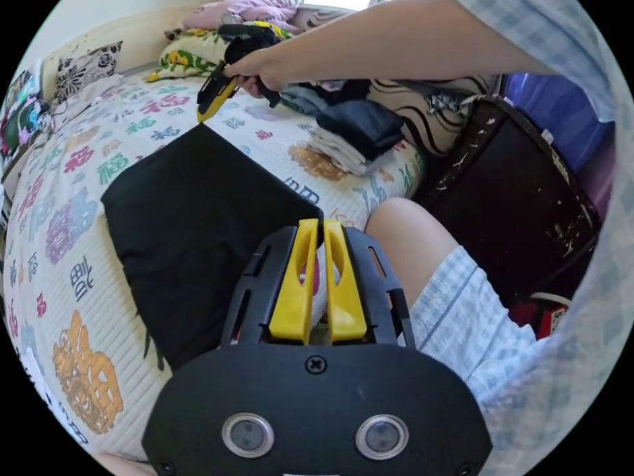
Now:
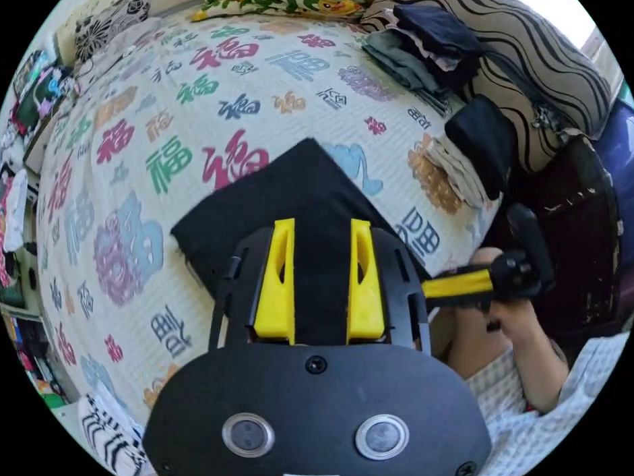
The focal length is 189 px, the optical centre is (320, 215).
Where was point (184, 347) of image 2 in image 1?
[86, 290]
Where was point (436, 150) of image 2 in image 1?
[314, 140]
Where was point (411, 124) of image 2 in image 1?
[298, 132]
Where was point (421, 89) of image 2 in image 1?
[315, 111]
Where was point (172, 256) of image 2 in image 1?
[98, 219]
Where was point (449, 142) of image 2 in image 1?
[322, 130]
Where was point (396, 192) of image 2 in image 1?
[274, 169]
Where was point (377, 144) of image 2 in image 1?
[262, 144]
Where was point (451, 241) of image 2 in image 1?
[334, 199]
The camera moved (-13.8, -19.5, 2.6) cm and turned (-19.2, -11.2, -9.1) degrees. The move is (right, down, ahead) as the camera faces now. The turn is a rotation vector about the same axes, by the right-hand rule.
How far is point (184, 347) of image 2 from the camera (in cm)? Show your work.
Match in image 1: (86, 290)
Lens distortion: too large to triangulate
Estimated depth ≈ 19.5 cm
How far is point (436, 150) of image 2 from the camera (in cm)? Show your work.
Match in image 1: (314, 140)
Lens distortion: too large to triangulate
Estimated depth ≈ 34.4 cm
